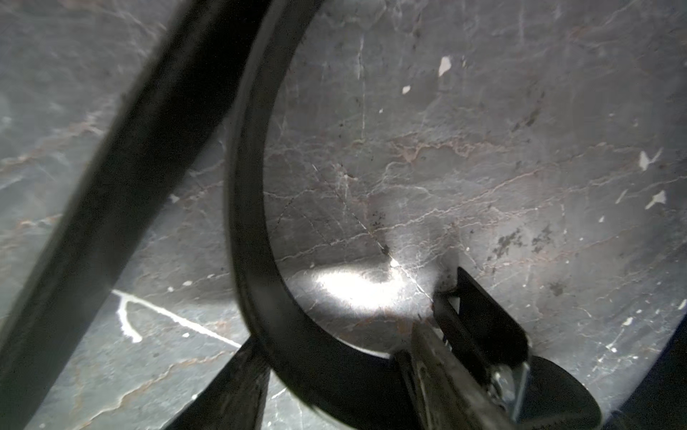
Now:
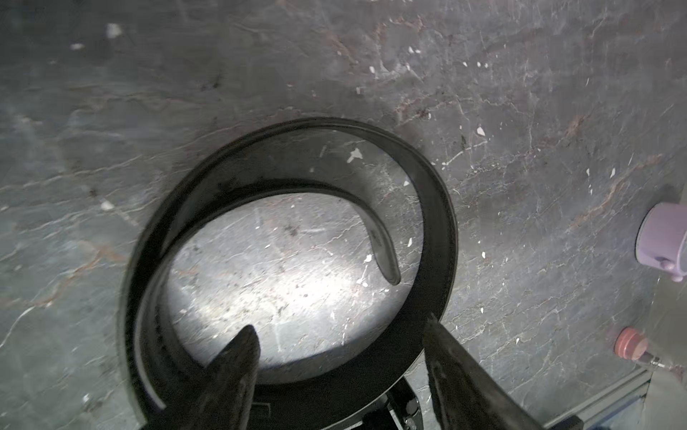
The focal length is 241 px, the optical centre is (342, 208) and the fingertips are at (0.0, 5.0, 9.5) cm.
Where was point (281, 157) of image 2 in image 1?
[576, 204]
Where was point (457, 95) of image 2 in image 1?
out of view
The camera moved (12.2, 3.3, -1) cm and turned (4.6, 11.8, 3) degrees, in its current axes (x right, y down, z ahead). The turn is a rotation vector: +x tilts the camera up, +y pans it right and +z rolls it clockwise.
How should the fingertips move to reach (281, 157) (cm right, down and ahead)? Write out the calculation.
In image 1: (576, 204)
Lens distortion: small
Corrected for the turn = (576, 204) rotated by (-4.6, -11.8, -3) degrees = (495, 213)
Parallax in x = 495 - 281 = 214 px
Pixels from centre = 495 - 342 = 153 px
Depth = (focal length × move right - pixels from centre × move ahead) / parallax = (241 × 12.2 - 153 × (-1)) / 214 = (2940.2 - (-153)) / 214 = 3093.2 / 214 = 14.5 cm
Right of the camera ≈ -3.6 cm
Down from the camera ≈ -2.8 cm
From the fingertips = (right, down, depth) - fingertips = (-3.6, -2.8, 14.5) - (0.0, 5.0, 9.5) = (-3.6, -7.8, 5.0) cm
Between the fingers? no
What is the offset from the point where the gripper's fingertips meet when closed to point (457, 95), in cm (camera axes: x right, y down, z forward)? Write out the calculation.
In image 1: out of view, so can't triangulate
Depth by eye ≈ 17.9 cm
Right of the camera ≈ 8.5 cm
Down from the camera ≈ -7.8 cm
From the fingertips = (right, down, depth) - fingertips = (8.5, -7.8, 17.9) - (0.0, 5.0, 9.5) = (8.5, -12.8, 8.4) cm
Between the fingers? no
